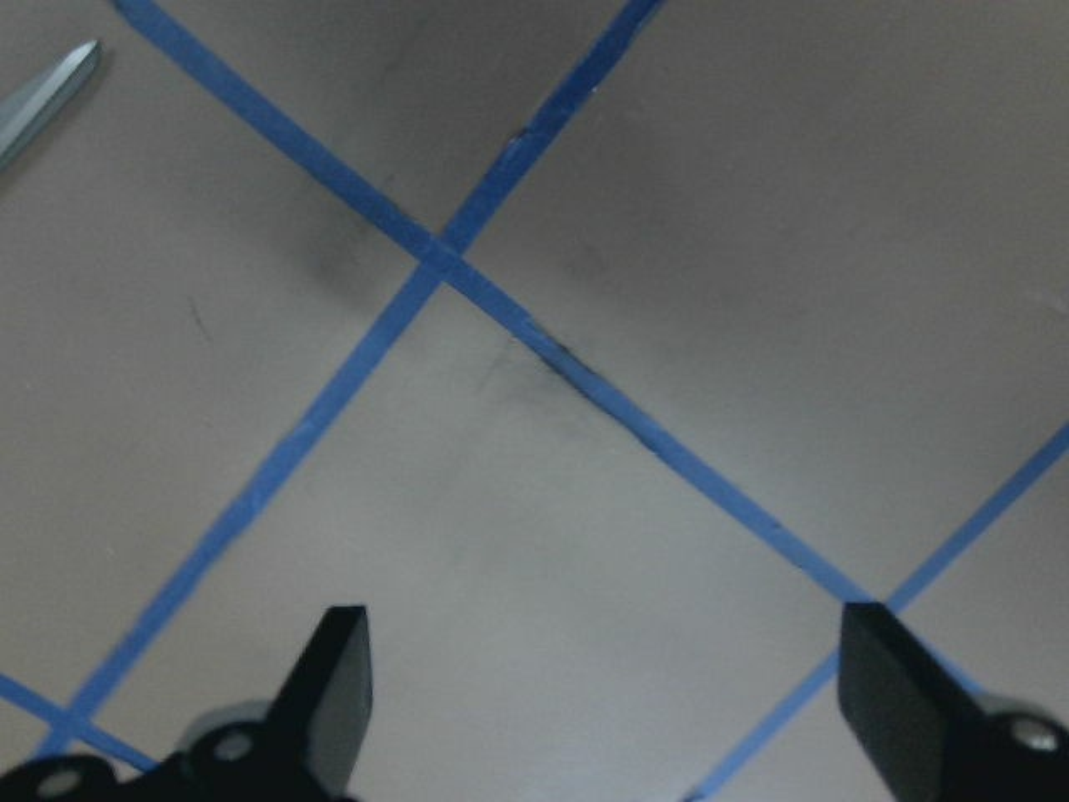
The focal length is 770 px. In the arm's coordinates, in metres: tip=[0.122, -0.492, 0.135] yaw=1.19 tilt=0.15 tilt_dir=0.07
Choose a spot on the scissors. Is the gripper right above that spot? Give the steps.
Scissors: pixel (27, 109)
Spot straight below the gripper: (548, 473)
Error right in the picture: about -0.160 m
Error up in the picture: about 0.126 m
Picture right, in the arm's axes = (cos(yaw), sin(yaw)) = (cos(1.19), sin(1.19)) = (0.372, 0.928)
Picture up, in the arm's axes = (-sin(yaw), cos(yaw)) = (-0.928, 0.372)
Move = error right * picture right + error up * picture up = -0.160 * (0.372, 0.928) + 0.126 * (-0.928, 0.372) = (-0.176, -0.102) m
New position = tip + move = (0.122, -0.492) + (-0.176, -0.102) = (-0.054, -0.594) m
Distance to move = sqrt((-0.176)^2 + (-0.102)^2) = 0.203 m
Lined up (within 0.02 m)? 0.203 >= 0.02, so no
